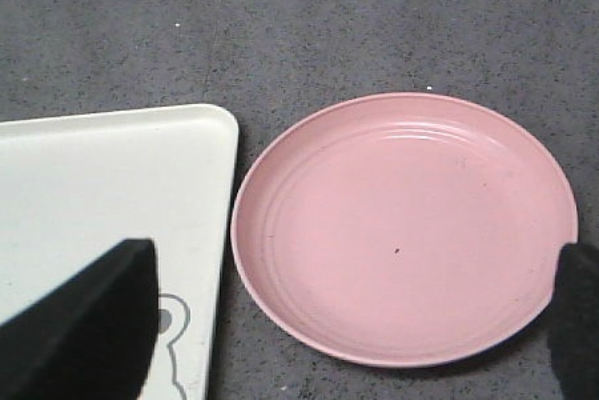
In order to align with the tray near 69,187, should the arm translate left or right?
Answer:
Left
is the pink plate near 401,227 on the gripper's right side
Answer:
Yes
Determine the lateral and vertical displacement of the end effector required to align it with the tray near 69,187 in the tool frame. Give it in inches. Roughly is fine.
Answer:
Left 8 in, then down 5 in
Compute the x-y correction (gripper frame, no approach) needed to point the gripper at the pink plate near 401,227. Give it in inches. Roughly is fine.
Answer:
Right 1 in, then down 5 in
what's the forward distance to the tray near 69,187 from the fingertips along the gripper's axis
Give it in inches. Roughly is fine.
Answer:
About 12 in
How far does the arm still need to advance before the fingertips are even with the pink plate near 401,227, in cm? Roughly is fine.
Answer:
About 25 cm
